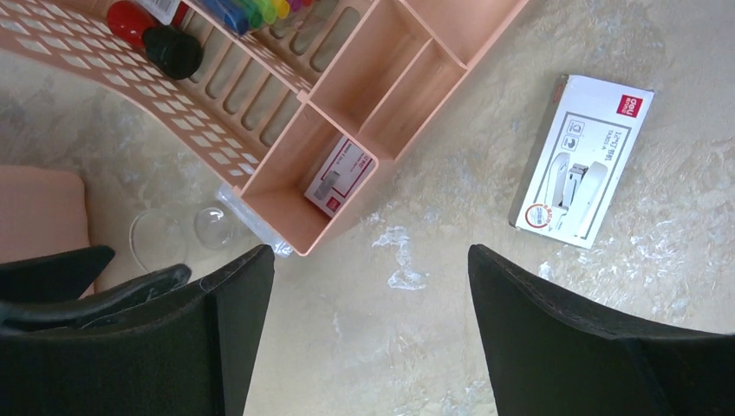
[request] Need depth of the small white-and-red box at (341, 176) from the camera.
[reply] 31.1 centimetres
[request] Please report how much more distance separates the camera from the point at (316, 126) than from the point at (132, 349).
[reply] 21.1 centimetres
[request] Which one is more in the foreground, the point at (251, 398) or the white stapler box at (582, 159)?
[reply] the white stapler box at (582, 159)
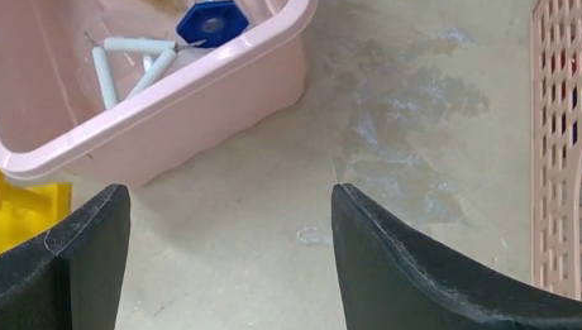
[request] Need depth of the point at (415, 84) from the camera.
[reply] 42.4 centimetres
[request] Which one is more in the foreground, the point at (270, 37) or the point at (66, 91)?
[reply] the point at (270, 37)
